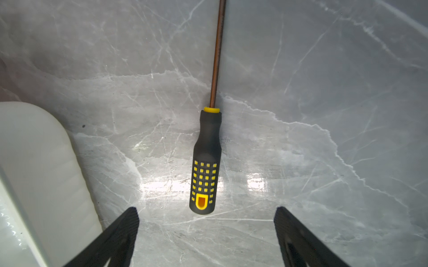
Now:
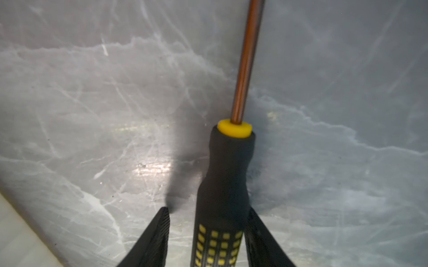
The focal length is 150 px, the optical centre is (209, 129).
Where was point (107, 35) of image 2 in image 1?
[154, 69]
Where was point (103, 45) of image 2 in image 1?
[151, 74]
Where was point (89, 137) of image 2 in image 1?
[136, 120]
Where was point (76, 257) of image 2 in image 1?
[110, 214]
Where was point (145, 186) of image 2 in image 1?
[164, 151]
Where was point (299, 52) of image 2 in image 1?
[239, 75]
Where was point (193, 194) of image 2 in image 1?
[191, 155]
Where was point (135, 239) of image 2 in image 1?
[153, 195]
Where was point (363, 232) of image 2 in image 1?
[298, 182]
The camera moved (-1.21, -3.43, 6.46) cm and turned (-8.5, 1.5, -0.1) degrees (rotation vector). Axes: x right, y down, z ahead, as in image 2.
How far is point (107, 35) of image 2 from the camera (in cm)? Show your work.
In image 1: (154, 69)
Lens distortion: small, but non-square pixels can throw off triangulation
Estimated depth ~ 6.1 cm
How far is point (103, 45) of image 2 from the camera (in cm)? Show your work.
In image 1: (151, 74)
Lens distortion: small, but non-square pixels can throw off triangulation
Estimated depth ~ 6.2 cm
